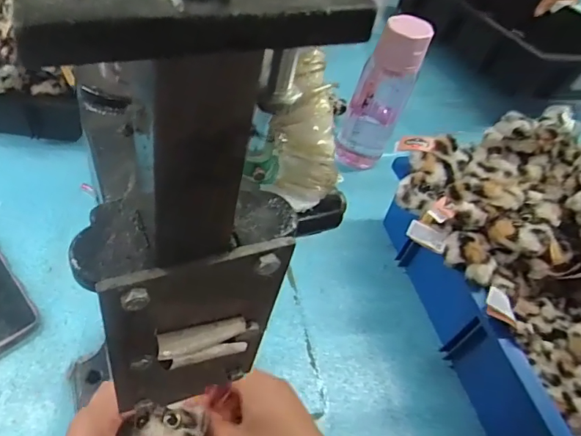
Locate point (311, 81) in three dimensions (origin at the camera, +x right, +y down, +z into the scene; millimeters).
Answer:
(10, -73, 244)

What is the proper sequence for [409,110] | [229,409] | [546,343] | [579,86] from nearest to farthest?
[229,409] < [546,343] < [579,86] < [409,110]

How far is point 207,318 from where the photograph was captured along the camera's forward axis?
0.661 ft

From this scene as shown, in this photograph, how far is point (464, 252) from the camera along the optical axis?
0.52 meters

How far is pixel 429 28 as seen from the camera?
637 millimetres

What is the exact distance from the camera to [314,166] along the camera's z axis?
26.5 centimetres

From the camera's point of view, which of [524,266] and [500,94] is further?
[500,94]

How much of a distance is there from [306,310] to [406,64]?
0.35 metres

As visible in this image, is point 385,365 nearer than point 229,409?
No

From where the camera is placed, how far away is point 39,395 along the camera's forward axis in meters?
0.43

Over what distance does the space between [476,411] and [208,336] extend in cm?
42.9

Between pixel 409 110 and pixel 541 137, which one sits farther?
pixel 409 110

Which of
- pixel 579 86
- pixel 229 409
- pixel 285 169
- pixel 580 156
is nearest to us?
pixel 285 169

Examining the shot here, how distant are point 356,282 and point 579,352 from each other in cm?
23.8

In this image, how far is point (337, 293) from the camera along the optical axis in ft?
2.00

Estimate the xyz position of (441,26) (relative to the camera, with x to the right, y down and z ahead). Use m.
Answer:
(0.307, -0.403, 1.001)

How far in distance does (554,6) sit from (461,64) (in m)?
0.34

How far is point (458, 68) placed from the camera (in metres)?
1.01

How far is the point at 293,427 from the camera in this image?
13.80 inches

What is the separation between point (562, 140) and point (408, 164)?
0.584 feet

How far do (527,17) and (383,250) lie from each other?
2.869ft

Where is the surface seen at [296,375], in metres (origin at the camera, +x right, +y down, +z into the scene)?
(0.002, 0.174, 0.521)

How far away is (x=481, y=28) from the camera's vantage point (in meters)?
0.96
